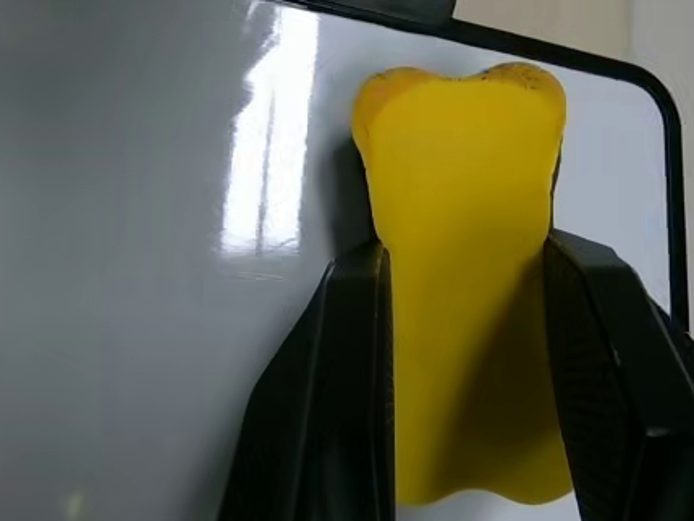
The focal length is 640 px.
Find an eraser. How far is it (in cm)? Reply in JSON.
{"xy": [463, 301], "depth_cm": 9.6}
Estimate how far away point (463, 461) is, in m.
0.095
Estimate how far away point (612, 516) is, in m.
0.068
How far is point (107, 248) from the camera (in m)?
0.095
